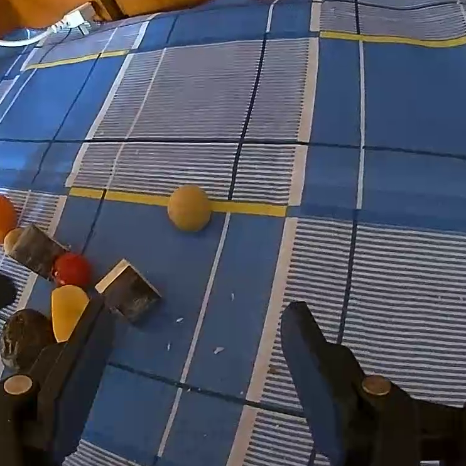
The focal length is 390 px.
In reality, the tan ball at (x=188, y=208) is 26 mm wide.
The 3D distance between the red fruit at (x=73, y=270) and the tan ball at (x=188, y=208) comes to 82 mm.
